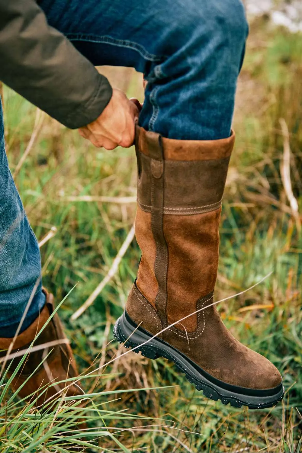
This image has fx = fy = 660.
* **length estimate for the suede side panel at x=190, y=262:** 194 mm.
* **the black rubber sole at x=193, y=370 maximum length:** 314 mm.
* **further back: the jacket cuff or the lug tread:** The lug tread.
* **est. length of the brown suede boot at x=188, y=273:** 464 mm.
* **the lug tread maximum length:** 314 mm.
